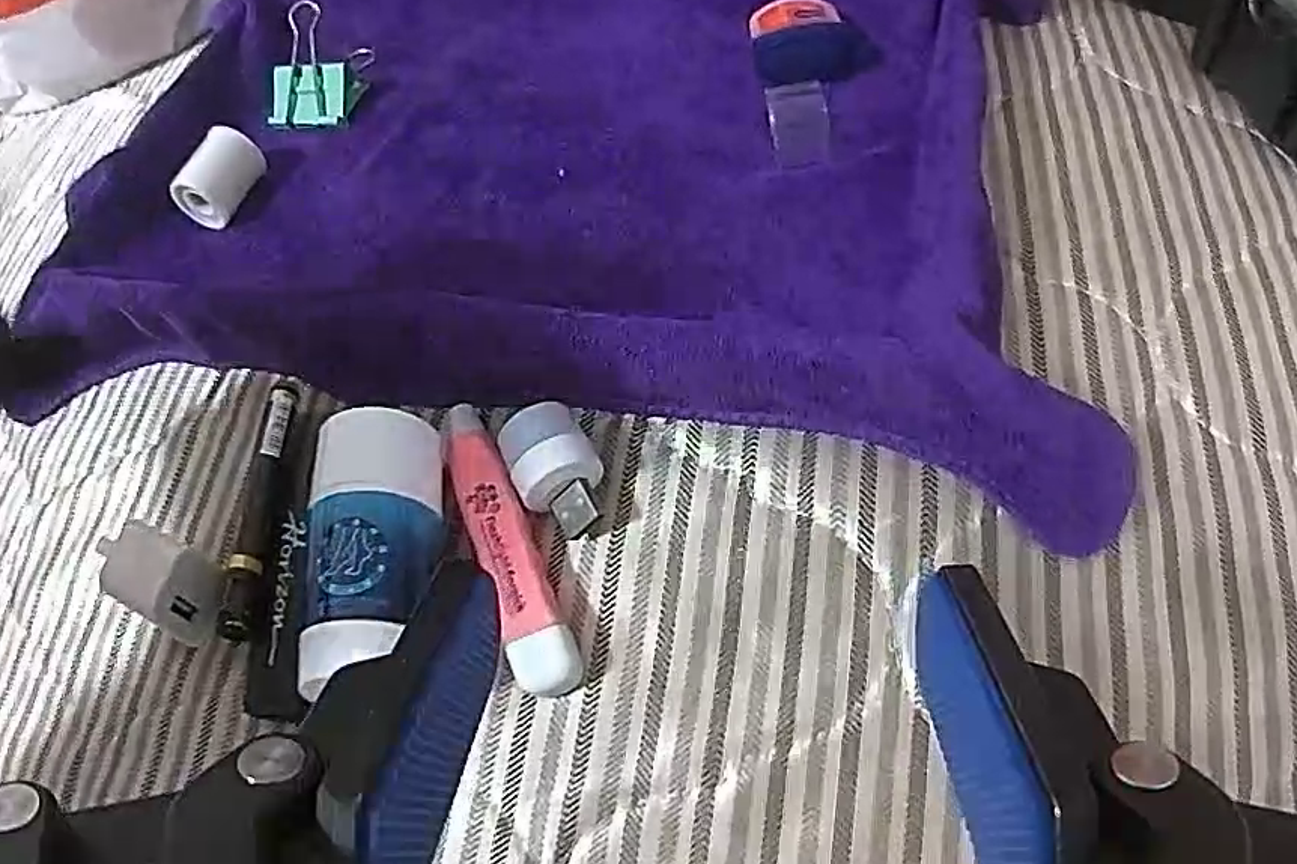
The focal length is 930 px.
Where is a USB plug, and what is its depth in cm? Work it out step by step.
Position in the image: (549, 459)
Endpoints: (525, 408), (588, 533)
Apparent size = √((588 − 525)² + (533 − 408)²) = 140 px
Physical size ≈ 3.6 cm
Depth = focal length × physical size ÷ apparent size = 930 × 3.6 ÷ 140 = 23.9 cm
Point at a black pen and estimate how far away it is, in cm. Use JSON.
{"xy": [256, 544], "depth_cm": 23.3}
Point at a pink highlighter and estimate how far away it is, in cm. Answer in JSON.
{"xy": [509, 545], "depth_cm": 22.9}
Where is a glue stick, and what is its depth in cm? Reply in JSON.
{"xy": [367, 529], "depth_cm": 21.3}
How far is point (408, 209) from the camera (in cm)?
31.9
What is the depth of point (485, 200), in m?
0.316
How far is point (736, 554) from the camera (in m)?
0.231
